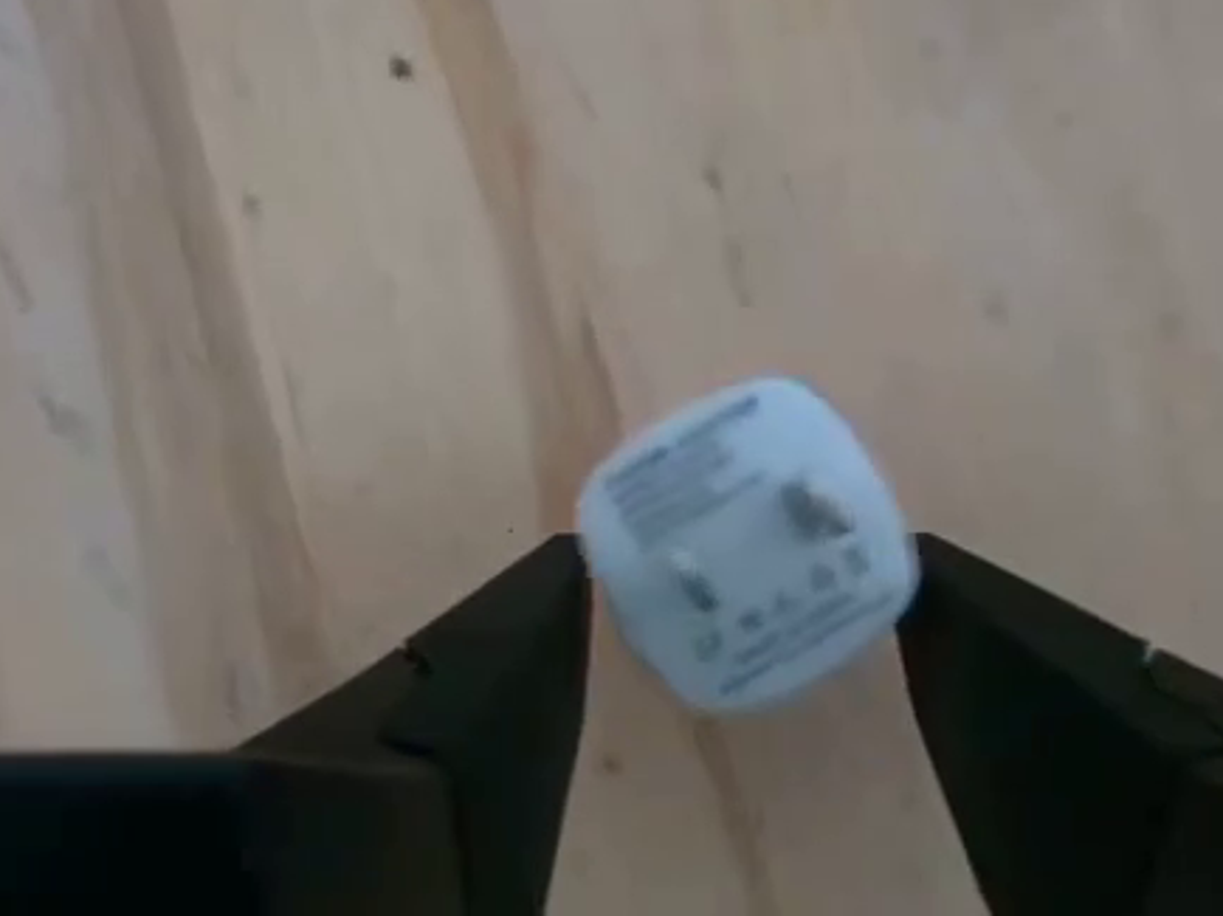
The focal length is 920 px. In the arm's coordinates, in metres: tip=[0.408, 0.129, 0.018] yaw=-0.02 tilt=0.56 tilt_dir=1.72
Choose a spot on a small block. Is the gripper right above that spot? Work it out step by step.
Small block: at (748, 548)
Where the gripper would land: (741, 569)
Error right in the picture ≈ 0.001 m
Error up in the picture ≈ 0.002 m
Picture right, in the arm's axes = (cos(yaw), sin(yaw)) = (cos(-0.02), sin(-0.02)) = (1.000, -0.020)
Picture up, in the arm's axes = (-sin(yaw), cos(yaw)) = (0.020, 1.000)
Move = error right · picture right + error up · picture up = 0.001 · (1.000, -0.020) + 0.002 · (0.020, 1.000) = (0.001, 0.002) m
Target = tip + move = (0.408, 0.129) + (0.001, 0.002) = (0.409, 0.131) m
Length of the move = √(0.001² + 0.002²) = 0.002 m
Lined up (within 0.02 m)? 0.002 < 0.02, so yes
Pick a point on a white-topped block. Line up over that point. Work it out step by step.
White-topped block: at (705, 477)
Where the gripper would land: (741, 569)
Error right in the picture ≈ -0.003 m
Error up in the picture ≈ 0.009 m
Picture right, in the arm's axes = (cos(yaw), sin(yaw)) = (cos(-0.02), sin(-0.02)) = (1.000, -0.020)
Picture up, in the arm's axes = (-sin(yaw), cos(yaw)) = (0.020, 1.000)
Move = error right · picture right + error up · picture up = -0.003 · (1.000, -0.020) + 0.009 · (0.020, 1.000) = (-0.003, 0.009) m
Target = tip + move = (0.408, 0.129) + (-0.003, 0.009) = (0.405, 0.138) m
Length of the move = √((-0.003)² + 0.009²) = 0.009 m
Already lined up (within 0.02 m)? 0.009 < 0.02, so yes
